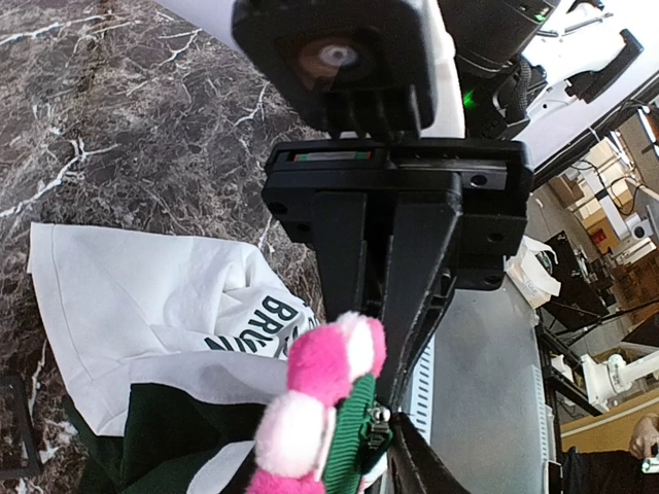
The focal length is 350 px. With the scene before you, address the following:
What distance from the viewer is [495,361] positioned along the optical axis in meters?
0.55

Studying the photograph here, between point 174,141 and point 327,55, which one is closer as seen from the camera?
point 327,55

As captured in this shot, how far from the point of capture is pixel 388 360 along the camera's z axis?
0.09m

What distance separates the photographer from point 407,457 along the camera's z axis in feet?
0.24

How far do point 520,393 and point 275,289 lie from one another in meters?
0.54

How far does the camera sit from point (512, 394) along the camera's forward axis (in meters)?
0.53

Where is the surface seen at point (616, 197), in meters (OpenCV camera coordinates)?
(0.632, -0.105, 0.578)

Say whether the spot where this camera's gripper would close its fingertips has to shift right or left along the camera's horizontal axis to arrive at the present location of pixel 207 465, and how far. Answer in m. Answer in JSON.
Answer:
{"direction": "left", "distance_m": 0.054}

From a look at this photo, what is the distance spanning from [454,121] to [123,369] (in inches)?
10.02

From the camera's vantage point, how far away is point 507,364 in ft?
1.87

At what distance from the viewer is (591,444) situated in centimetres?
164.8

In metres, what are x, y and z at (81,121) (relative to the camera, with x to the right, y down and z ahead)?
(-0.267, -0.136, 0.310)

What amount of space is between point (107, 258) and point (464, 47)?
291mm

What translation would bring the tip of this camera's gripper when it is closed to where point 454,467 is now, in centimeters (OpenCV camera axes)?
(16.4, 23.0, 27.7)

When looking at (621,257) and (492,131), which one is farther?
(621,257)

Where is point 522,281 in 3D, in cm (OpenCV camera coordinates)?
(46.9, 8.5, 74.4)

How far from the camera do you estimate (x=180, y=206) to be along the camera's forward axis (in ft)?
1.12

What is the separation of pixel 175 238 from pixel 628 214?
826 mm

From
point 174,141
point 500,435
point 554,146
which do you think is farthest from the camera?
point 554,146

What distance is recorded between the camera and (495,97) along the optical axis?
0.606 ft

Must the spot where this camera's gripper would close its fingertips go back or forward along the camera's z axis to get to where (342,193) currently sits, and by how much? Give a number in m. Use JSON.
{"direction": "forward", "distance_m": 0.030}

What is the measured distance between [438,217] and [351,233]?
2.8 cm

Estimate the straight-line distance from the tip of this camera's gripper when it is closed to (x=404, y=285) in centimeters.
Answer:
4.8

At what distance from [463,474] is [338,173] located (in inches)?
17.56

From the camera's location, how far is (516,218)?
108mm

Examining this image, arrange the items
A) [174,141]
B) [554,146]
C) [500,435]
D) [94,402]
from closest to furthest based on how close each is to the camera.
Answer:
[94,402] → [174,141] → [500,435] → [554,146]

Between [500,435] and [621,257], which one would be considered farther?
[621,257]
